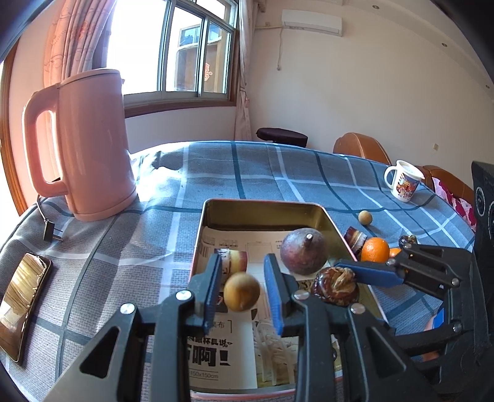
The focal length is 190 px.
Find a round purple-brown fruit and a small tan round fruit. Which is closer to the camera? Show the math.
Round purple-brown fruit: at (304, 251), depth: about 16.9 cm
Small tan round fruit: at (241, 295), depth: about 10.9 cm
Depths: 10.9 < 16.9
Closer: small tan round fruit
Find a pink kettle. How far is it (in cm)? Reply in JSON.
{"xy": [86, 145], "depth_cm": 19.0}
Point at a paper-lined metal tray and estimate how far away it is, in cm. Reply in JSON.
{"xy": [265, 205], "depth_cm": 23.3}
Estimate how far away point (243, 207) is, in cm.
23.3
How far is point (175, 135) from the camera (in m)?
1.363
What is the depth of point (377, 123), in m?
1.790
